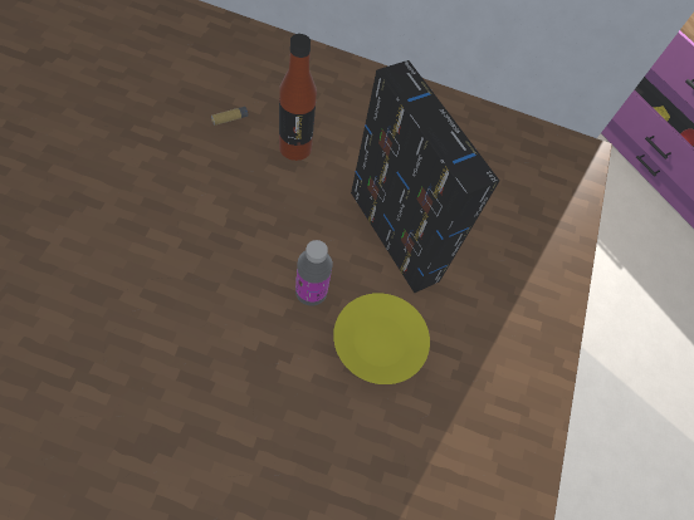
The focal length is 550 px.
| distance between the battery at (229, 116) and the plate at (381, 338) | 499 millimeters. |
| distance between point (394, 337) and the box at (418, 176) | 258 millimeters. |
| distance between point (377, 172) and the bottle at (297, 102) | 173 millimeters. |
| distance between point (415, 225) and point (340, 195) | 215 millimeters. |
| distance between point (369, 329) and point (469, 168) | 305 millimeters. |
